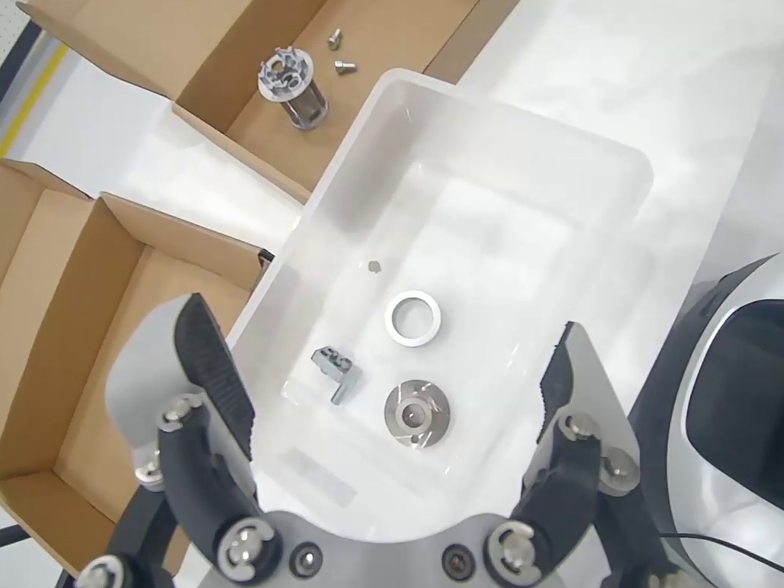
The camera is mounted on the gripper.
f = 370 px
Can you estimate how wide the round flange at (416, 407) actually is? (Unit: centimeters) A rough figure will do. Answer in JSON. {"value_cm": 5}
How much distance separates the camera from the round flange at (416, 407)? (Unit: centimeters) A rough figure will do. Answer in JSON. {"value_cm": 30}
